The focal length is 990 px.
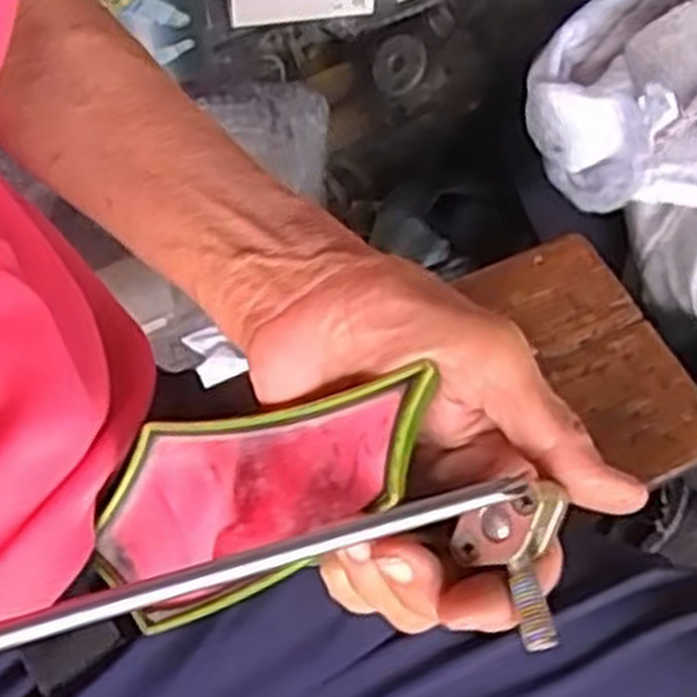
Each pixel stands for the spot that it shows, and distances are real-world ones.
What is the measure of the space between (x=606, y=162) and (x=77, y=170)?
1.408 feet

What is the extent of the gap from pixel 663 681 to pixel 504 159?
1.398 feet

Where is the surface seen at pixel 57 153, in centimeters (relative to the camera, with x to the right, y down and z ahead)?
(-11.0, -7.4, 36.5)

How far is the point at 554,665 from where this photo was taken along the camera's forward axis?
0.411m

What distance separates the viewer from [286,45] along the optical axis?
2.802 ft

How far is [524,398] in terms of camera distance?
30.2 centimetres

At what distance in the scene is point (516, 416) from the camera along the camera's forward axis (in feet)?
0.996

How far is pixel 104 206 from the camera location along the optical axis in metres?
0.362

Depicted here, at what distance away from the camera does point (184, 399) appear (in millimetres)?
457

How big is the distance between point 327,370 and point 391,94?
550 mm

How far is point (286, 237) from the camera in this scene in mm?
339

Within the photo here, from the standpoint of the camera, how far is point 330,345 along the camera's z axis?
321mm

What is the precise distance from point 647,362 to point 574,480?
272mm

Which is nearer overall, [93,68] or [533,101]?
[93,68]

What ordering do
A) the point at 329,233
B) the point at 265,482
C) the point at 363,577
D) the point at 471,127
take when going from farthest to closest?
the point at 471,127 → the point at 265,482 → the point at 329,233 → the point at 363,577

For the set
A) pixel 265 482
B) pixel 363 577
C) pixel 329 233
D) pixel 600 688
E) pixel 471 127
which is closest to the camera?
pixel 363 577

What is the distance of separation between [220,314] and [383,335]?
64 mm

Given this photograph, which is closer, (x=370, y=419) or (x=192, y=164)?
(x=192, y=164)

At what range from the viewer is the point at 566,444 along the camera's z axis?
29.7cm

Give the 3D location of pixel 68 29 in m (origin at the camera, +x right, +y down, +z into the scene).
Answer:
(-0.107, -0.121, 0.364)

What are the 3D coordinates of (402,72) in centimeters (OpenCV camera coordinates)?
(4.5, -23.0, 81.5)

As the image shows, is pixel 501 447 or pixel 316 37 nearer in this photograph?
pixel 501 447

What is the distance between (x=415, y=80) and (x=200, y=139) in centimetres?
48.7
